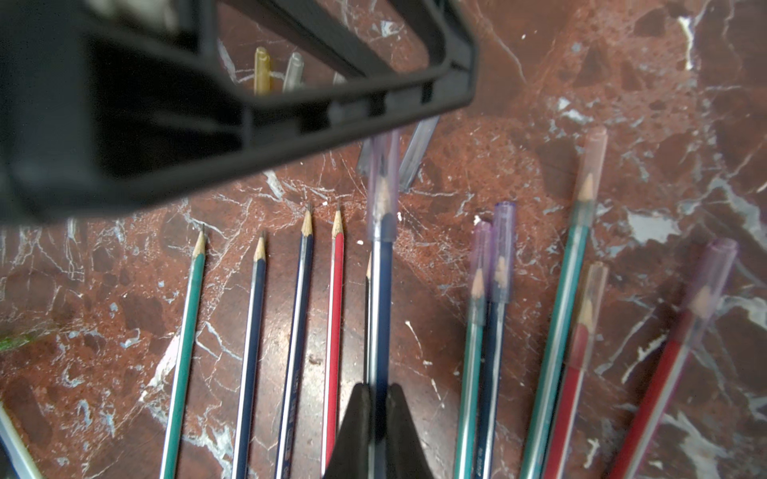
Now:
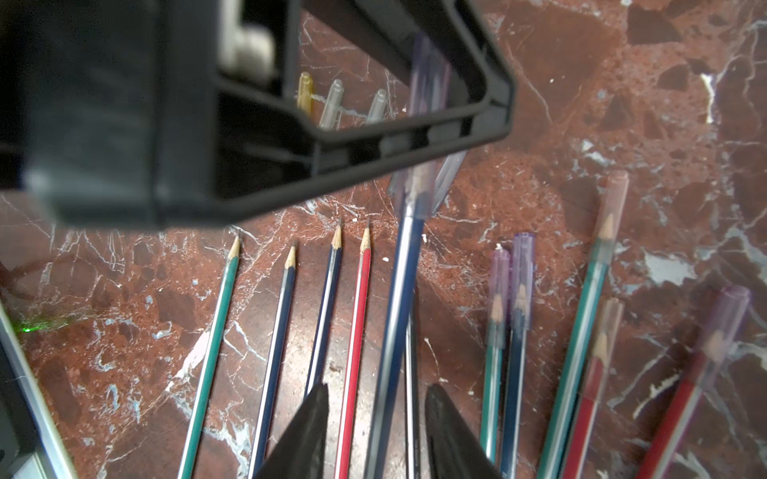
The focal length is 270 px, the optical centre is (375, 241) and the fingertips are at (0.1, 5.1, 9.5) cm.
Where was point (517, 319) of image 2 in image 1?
[494, 293]
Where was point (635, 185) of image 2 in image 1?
[615, 142]
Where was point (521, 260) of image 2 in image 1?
[500, 231]
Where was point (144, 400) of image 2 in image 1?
[117, 412]
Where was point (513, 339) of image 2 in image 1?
[492, 314]
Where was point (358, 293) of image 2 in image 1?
[333, 281]
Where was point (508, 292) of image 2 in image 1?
[489, 266]
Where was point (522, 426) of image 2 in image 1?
[509, 402]
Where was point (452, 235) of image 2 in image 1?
[427, 210]
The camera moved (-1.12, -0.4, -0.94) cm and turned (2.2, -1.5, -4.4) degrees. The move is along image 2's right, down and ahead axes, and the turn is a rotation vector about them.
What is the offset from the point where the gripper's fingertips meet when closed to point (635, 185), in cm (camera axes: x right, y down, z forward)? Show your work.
Same point in image 1: (615, 142)
Lens distortion: small, but non-square pixels can throw off triangulation
Estimated depth ≈ 14.3 cm
Right of the camera ≈ 13.8 cm
Down from the camera ≈ -2.7 cm
From the fingertips = (right, down, depth) - fingertips = (13.8, -2.7, 14.3) - (0.1, 5.1, 9.5) = (13.7, -7.8, 4.8) cm
If I closed now, would that point be between the fingertips? no
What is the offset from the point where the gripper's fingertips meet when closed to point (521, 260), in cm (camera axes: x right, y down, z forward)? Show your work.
Same point in image 1: (500, 231)
Lens distortion: small
With the camera's turn undone = (500, 231) rotated by (-2.2, 1.5, 4.4) degrees = (509, 251)
Disparity in x = 509 - 521 = -12 px
Pixels from centre = 509 - 375 = 134 px
Depth = (focal length * move right - pixels from centre * move ahead) / disparity = (270 * (-1.12) - 134 * (-0.94)) / (-12) = (-302.4 - (-125.96)) / (-12) = -176.44 / (-12) = 14.7 cm
Right of the camera = (x - centre x) * depth / focal length = (521 - 375) * 14.7 / 270 = 7.9 cm
Down from the camera = (y - centre y) * depth / focal length = (260 - 241) * 14.7 / 270 = 1.0 cm
From the fingertips = (right, down, depth) - fingertips = (7.9, 1.0, 14.7) - (0.1, 5.1, 9.5) = (7.8, -4.1, 5.2) cm
If I closed now, would that point be between the fingertips? no
